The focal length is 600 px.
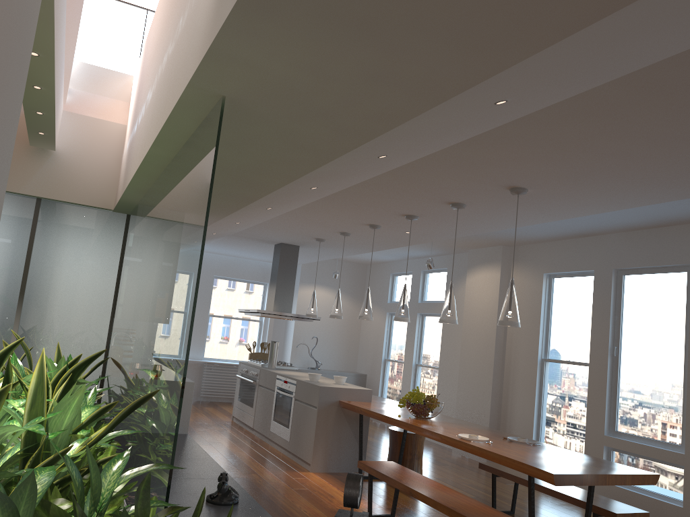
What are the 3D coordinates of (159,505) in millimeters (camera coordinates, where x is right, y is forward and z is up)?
(-653, 2102, -871)

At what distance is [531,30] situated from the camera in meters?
1.72

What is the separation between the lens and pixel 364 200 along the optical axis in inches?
204

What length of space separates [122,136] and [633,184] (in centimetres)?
439

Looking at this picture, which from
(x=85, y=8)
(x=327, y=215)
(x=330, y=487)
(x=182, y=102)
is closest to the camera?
(x=182, y=102)

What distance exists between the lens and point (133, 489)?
2144 millimetres

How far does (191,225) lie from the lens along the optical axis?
2.64m

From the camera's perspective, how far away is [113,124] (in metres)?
5.60

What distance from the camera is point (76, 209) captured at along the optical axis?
5486mm

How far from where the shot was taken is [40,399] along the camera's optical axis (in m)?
2.35

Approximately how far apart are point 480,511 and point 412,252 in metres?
5.65

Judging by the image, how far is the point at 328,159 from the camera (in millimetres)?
3193

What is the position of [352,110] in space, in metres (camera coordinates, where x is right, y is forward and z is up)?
(0.03, 2.47, 0.61)

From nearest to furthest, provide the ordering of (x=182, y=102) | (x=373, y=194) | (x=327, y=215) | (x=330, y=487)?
(x=182, y=102) → (x=373, y=194) → (x=330, y=487) → (x=327, y=215)

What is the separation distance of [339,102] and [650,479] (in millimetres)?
3051

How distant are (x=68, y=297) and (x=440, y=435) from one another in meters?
3.49

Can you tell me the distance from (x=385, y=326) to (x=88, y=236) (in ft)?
18.9

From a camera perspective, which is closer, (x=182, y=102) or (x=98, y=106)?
(x=182, y=102)

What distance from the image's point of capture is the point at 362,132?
2.72 meters

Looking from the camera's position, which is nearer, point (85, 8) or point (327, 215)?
point (327, 215)

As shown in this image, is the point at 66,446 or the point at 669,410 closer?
the point at 66,446

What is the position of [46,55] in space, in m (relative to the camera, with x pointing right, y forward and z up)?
(-1.67, 3.33, 1.13)

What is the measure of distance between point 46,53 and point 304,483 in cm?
398
